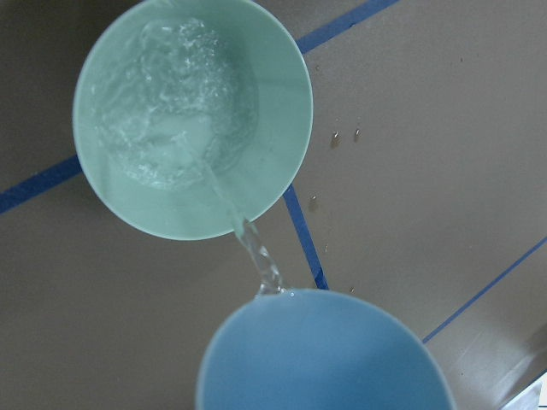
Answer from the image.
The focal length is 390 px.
### Give the depth of pixel (224, 175) relative to the camera. I need it in cm.
Depth: 24.0 cm.

### Distance of pixel (544, 354) from the lens (cm)?
Somewhere near 74.8 cm.

### Estimate the camera's range to pixel (85, 200). I need it in cm.
Roughly 21.6 cm from the viewpoint.

### Which is nearest the camera out of pixel (511, 164) and pixel (317, 51)?
Pixel (317, 51), it seems.

### I'd like the distance from the camera to pixel (18, 254). I need it in cm.
It's about 20.9 cm away.

### How far from the camera would you say pixel (74, 319) is (cm)?
The depth is 24.0 cm.

